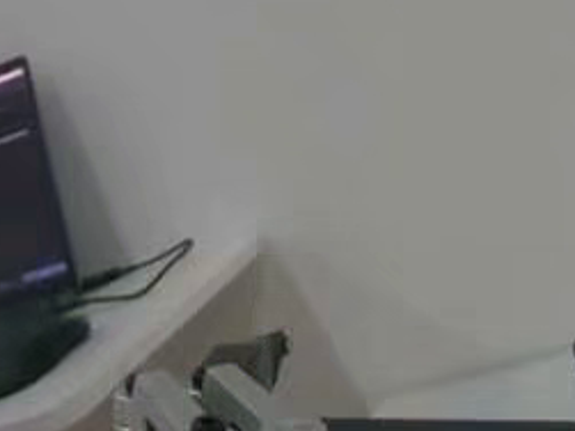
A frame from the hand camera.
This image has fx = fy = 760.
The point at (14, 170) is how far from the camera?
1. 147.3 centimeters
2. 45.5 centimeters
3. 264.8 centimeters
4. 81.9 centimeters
4
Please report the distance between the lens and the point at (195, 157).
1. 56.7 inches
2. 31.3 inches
2
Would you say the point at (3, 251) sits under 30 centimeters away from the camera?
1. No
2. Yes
1
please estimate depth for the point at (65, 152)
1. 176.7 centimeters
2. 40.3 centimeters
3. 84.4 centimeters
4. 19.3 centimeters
3
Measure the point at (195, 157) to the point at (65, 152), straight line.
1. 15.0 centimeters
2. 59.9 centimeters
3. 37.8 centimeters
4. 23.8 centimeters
1
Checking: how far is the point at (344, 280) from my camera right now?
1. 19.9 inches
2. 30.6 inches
2
